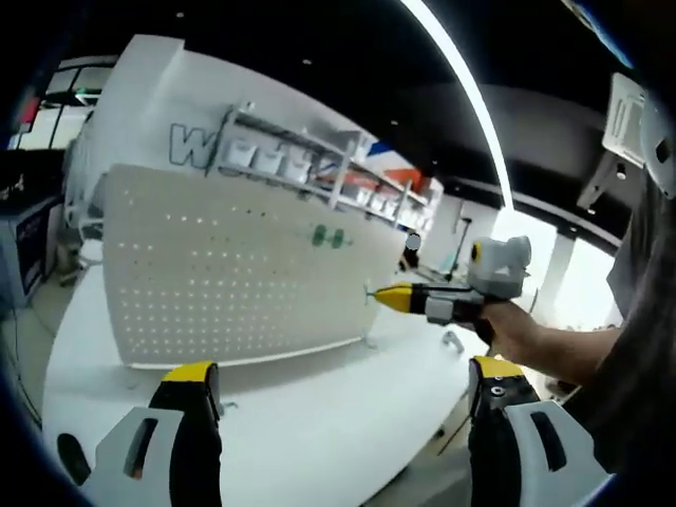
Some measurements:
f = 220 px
Tell me the distance from the camera to the spot at pixel <263, 111>. I need it in centimeters. Format: JSON -> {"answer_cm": 224.8}
Determine whether the spot at pixel <440, 408> is located at a distance greater than 32 cm from the camera. Format: JSON -> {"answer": true}
Report the depth value at the spot at pixel <351, 344>. I need it in centimeters. Format: JSON -> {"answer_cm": 65.8}
Would the spot at pixel <396, 158> be more than 180 cm from the camera in this shot? Format: JSON -> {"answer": true}
What's the depth of the spot at pixel <312, 445> in this frame (centimeters)? Format: JSON -> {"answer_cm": 28.9}
Estimate the distance that separates the spot at pixel <440, 408> and the spot at pixel <389, 149>. I need it in centimeters. Format: JSON -> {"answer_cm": 423.7}
